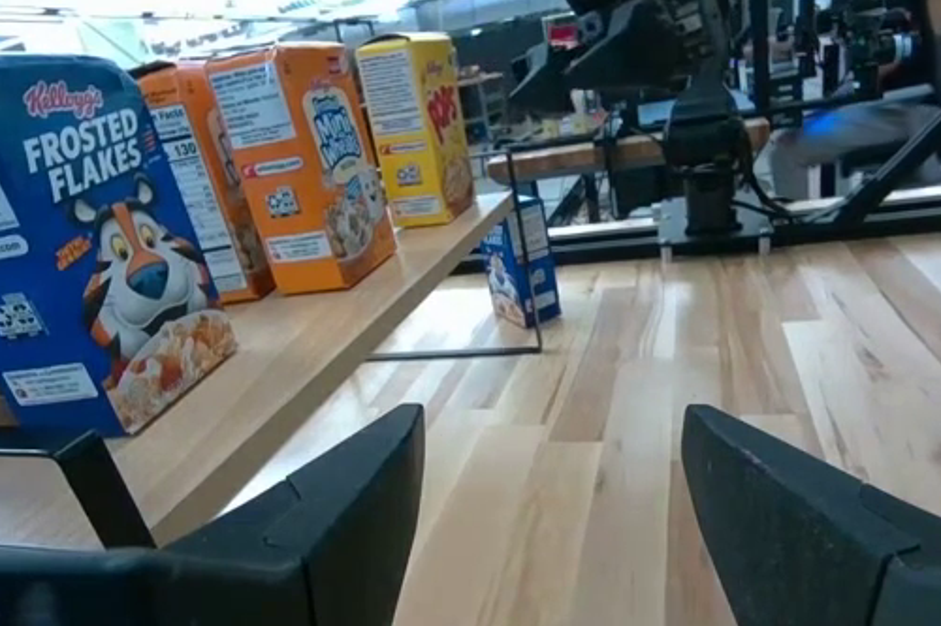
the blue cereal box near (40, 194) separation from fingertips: 17.8 cm
